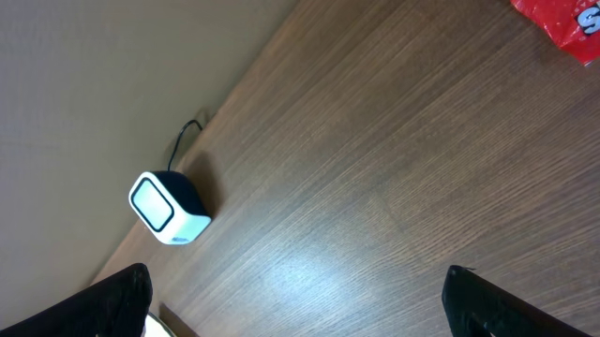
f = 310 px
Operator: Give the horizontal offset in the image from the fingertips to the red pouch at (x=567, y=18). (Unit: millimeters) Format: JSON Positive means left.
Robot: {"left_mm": -229}
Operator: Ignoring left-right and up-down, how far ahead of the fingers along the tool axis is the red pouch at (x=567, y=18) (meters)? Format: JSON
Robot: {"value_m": 0.217}
